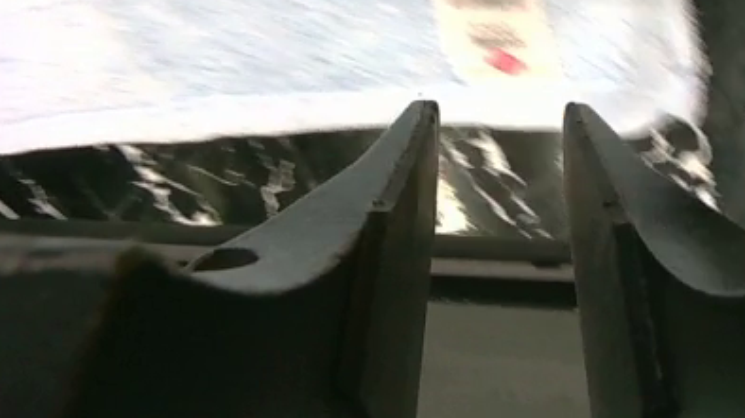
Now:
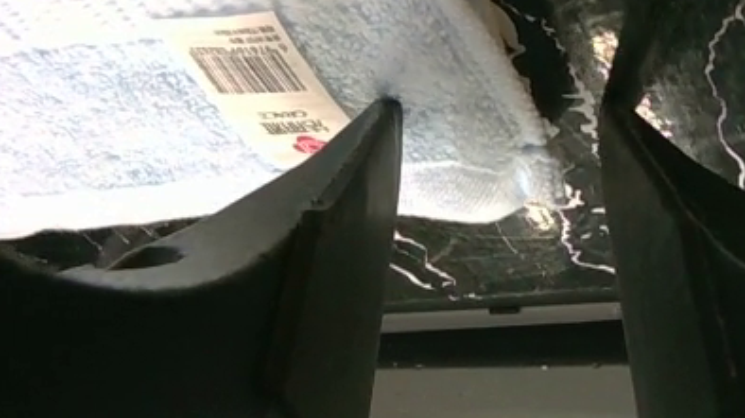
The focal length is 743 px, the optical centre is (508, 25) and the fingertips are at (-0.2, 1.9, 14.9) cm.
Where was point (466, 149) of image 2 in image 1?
[631, 73]
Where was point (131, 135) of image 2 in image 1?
[351, 40]
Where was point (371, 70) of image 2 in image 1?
out of view
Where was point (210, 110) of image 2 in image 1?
[430, 20]
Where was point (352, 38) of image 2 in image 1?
out of view
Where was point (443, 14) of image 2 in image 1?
out of view
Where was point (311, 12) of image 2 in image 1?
out of view
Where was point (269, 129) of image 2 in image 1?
[473, 41]
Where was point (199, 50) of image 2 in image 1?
out of view
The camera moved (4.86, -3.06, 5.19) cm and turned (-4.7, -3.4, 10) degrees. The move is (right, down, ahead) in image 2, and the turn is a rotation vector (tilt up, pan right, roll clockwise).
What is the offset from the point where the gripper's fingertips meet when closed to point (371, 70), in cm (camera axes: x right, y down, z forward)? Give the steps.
Same point in image 1: out of view, so can't triangulate
Depth ≈ 14.3 cm
Right of the camera = (x - centre x) × depth / focal length = (371 - 508) × 14.3 / 743 = -2.6 cm
Down from the camera = (y - centre y) × depth / focal length = (70 - 25) × 14.3 / 743 = 0.9 cm
Offset = (right, down, depth) - fingertips = (-2.6, 0.9, 14.3) - (-0.2, 1.9, 14.9) = (-2.4, -1.0, -0.6) cm
Between the fingers? maybe
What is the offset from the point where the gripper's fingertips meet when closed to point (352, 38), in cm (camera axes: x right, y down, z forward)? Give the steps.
Same point in image 1: out of view, so can't triangulate
Depth ≈ 13.8 cm
Right of the camera = (x - centre x) × depth / focal length = (352 - 508) × 13.8 / 743 = -2.9 cm
Down from the camera = (y - centre y) × depth / focal length = (38 - 25) × 13.8 / 743 = 0.2 cm
Offset = (right, down, depth) - fingertips = (-2.9, 0.2, 13.8) - (-0.2, 1.9, 14.9) = (-2.7, -1.7, -1.1) cm
Between the fingers? no
